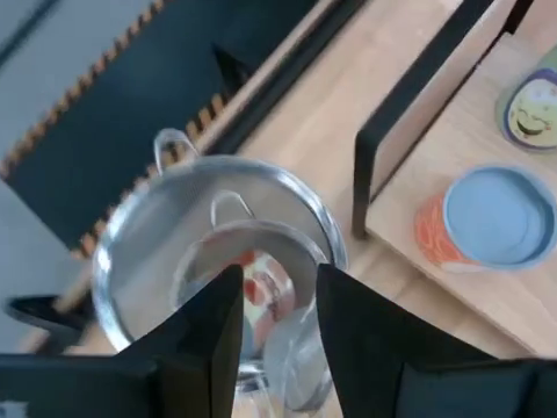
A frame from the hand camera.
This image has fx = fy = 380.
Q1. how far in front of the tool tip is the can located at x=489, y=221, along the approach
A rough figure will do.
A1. Approximately 11 cm

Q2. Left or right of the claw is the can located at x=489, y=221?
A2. Right

